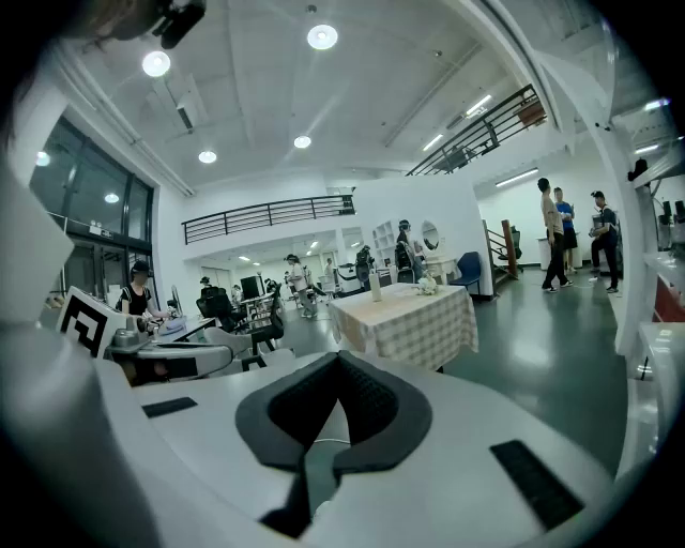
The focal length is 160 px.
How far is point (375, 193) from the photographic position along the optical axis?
14.074ft

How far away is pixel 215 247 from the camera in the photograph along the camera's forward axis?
438.3 centimetres

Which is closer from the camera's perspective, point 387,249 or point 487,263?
point 487,263

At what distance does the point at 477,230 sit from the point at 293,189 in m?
5.456

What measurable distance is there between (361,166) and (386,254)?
4.256 meters

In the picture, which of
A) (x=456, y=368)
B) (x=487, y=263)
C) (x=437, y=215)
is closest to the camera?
(x=456, y=368)

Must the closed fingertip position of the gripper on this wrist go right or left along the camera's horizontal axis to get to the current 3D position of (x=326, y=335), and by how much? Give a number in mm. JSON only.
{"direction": "left", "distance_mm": 201}

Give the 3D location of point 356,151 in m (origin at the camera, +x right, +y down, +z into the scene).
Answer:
(0.698, -4.898, 5.665)

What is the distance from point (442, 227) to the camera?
2.640 metres

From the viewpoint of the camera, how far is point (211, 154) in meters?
3.174

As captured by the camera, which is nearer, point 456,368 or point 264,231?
point 456,368

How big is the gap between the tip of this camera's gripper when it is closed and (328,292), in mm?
4451

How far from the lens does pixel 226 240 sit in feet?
14.722

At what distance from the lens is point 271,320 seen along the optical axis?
1.622 metres

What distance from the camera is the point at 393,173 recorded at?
21.592ft

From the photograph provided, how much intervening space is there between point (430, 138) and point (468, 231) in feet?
21.245

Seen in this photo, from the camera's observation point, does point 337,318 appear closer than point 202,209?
Yes

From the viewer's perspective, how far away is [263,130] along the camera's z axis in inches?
141.86

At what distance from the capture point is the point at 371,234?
4742 mm

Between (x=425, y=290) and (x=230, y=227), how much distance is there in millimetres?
5682

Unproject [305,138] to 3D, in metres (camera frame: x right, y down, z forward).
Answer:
(-1.005, -3.910, 3.897)

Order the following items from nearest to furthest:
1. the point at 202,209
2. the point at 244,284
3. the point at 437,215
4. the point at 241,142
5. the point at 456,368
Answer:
the point at 456,368
the point at 437,215
the point at 244,284
the point at 241,142
the point at 202,209

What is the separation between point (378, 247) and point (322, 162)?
418.3cm

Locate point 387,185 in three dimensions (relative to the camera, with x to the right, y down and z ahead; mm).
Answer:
(1226, -2190, 3736)

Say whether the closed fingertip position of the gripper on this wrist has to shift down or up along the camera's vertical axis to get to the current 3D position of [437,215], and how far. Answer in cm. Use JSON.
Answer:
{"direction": "up", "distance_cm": 111.3}

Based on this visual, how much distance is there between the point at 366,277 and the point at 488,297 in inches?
90.94

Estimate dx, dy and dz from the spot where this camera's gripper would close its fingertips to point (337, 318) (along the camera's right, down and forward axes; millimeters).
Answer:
(-9, 291, 1049)
